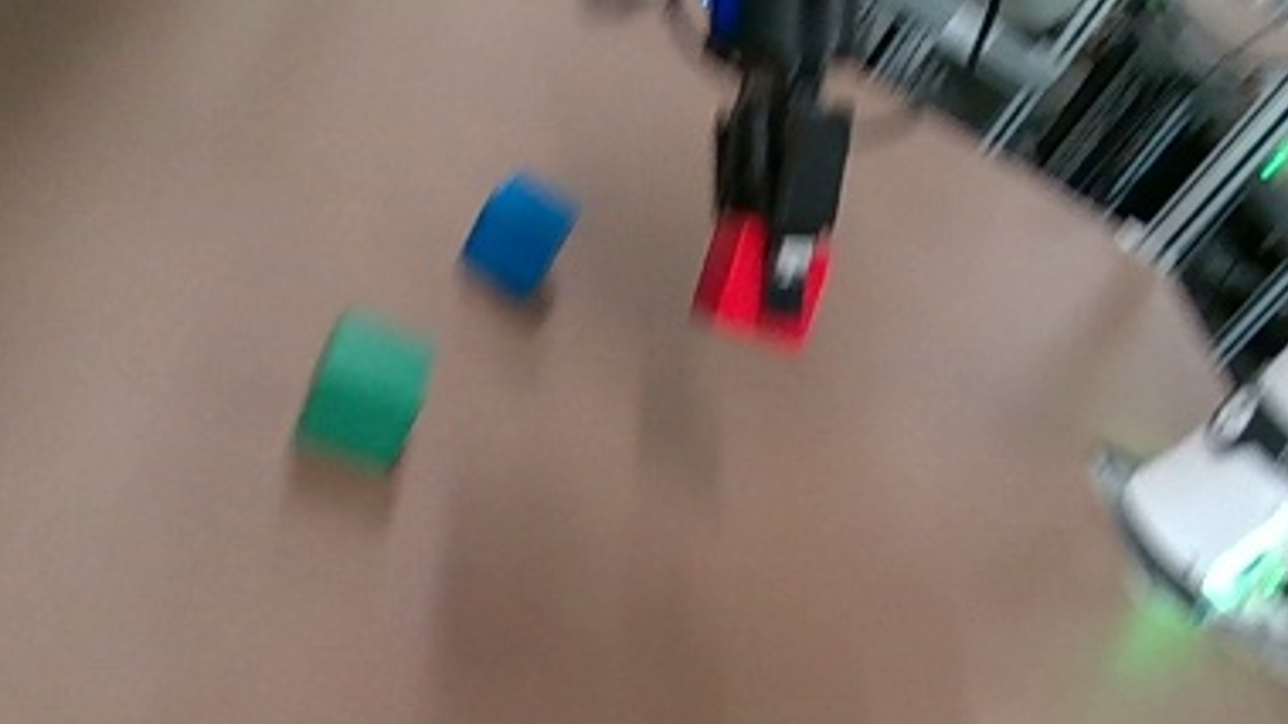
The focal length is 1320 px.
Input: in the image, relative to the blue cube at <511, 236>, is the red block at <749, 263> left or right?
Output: right
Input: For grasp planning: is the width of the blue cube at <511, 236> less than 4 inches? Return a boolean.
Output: true
